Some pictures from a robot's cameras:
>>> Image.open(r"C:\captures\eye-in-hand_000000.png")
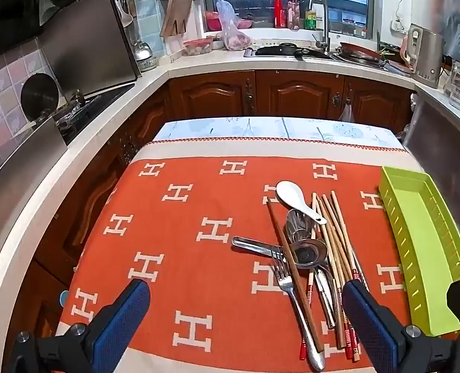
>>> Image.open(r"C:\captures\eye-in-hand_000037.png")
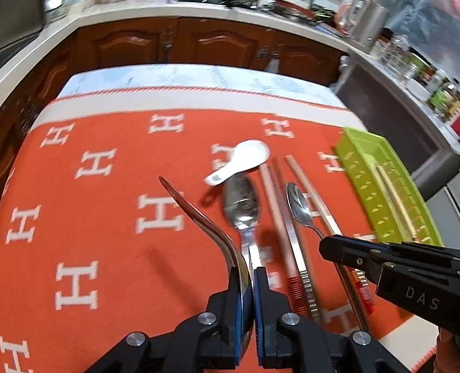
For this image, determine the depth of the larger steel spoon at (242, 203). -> About 23.8 cm from the camera.
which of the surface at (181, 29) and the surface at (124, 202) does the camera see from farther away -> The surface at (181, 29) is the more distant one.
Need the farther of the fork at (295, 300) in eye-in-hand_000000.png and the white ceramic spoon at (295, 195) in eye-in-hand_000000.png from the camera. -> The white ceramic spoon.
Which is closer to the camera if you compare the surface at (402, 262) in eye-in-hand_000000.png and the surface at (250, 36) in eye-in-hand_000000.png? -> Going with the surface at (402, 262) in eye-in-hand_000000.png.
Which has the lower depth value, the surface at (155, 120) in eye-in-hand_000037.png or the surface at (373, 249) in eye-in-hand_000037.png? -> The surface at (373, 249) in eye-in-hand_000037.png is nearer the lens.
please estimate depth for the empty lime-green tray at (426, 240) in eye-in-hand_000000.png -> The depth is 26.8 cm.
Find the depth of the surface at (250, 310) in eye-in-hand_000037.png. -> I'd say 8.9 cm.
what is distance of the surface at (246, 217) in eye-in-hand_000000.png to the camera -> 34.8 cm.
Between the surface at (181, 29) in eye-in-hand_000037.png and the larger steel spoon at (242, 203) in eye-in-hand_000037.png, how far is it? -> Roughly 73.2 cm.
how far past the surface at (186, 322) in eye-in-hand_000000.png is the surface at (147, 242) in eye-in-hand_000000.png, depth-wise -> My estimate is 9.5 cm.
